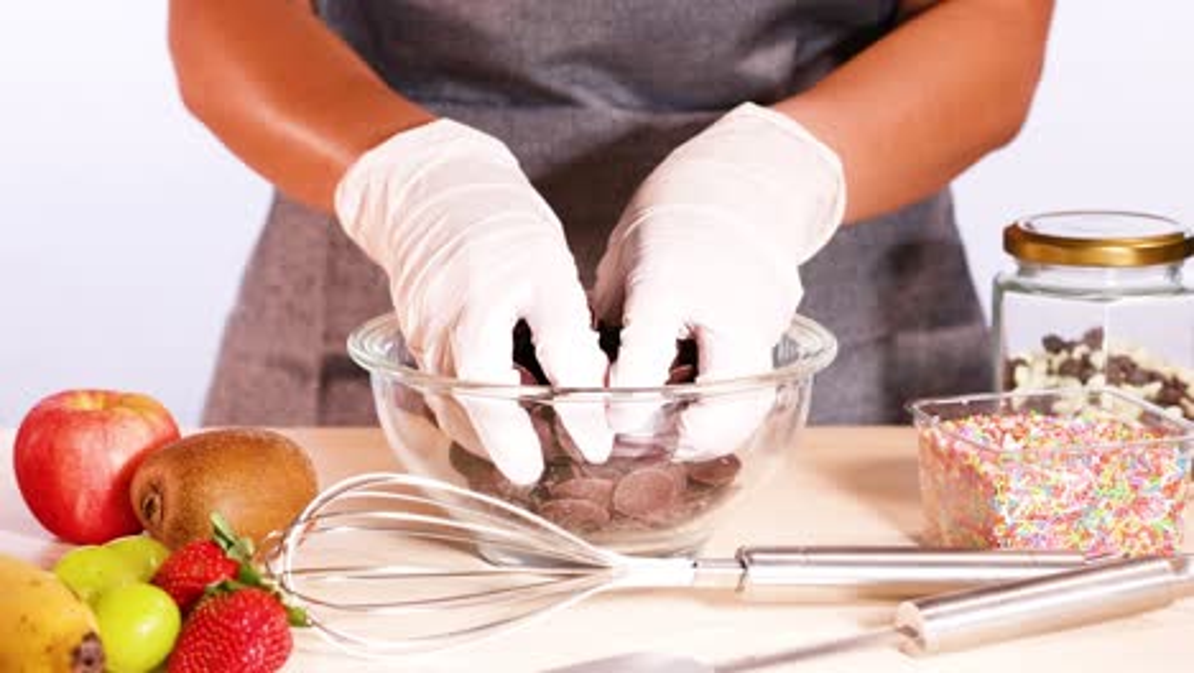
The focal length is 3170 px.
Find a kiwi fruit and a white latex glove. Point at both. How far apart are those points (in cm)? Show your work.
Kiwi fruit: at (223, 485), depth ≈ 117.2 cm
White latex glove: at (475, 281), depth ≈ 120.1 cm
Gap across the image ≈ 11.9 cm
Depth gap = 120.1 - 117.2 = 2.9 cm
Total distance = √(gap across the image² + depth gap²) = √(11.9² + 2.9²) = 12.2 cm
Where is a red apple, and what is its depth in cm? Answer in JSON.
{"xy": [88, 460], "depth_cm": 120.5}
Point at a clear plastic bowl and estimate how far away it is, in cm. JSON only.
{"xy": [639, 452], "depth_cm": 114.3}
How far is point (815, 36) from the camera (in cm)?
157.0
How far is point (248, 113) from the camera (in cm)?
145.9
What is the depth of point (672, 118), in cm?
152.0
